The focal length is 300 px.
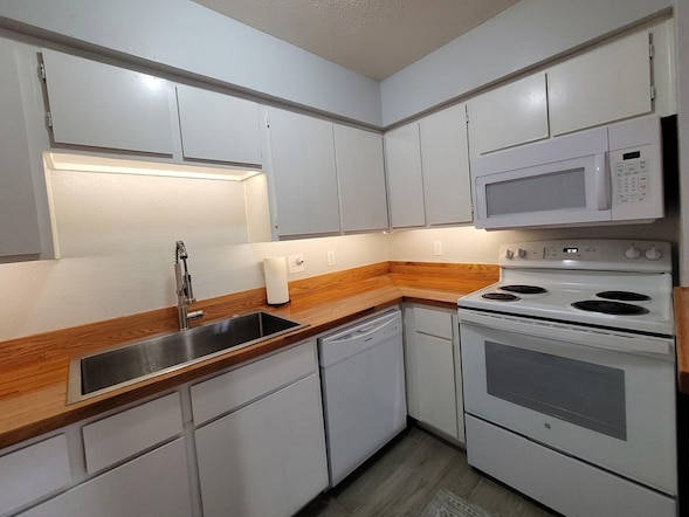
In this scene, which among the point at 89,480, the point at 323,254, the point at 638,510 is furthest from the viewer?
the point at 323,254

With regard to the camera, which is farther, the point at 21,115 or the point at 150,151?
the point at 150,151

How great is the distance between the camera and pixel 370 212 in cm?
210

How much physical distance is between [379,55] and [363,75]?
0.23 meters

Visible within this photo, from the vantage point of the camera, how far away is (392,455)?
5.91 ft

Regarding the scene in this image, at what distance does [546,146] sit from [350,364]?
4.71 ft

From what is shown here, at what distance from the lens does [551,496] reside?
1.32m

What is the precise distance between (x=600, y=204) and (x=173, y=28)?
77.1 inches

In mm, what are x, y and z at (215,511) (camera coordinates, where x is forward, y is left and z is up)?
(1152, 475, -942)

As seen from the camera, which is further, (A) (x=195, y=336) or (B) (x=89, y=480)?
(A) (x=195, y=336)

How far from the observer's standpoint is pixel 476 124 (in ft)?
5.46

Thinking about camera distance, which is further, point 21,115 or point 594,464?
point 594,464

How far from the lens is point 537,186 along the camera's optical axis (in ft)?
4.61

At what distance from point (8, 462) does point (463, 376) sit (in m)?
1.70

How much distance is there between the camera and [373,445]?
1.72 meters

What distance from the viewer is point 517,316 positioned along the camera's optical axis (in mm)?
1323

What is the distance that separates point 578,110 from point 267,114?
1.52m

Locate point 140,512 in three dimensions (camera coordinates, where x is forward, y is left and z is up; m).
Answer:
(1.00, 0.65, -0.81)

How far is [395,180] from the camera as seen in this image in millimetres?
2161

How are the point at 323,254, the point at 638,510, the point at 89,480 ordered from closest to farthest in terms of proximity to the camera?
the point at 89,480
the point at 638,510
the point at 323,254

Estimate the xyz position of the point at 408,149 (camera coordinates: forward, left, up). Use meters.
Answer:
(2.04, -0.46, 0.77)

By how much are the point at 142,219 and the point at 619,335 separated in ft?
6.91

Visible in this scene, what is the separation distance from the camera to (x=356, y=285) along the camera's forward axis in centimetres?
232
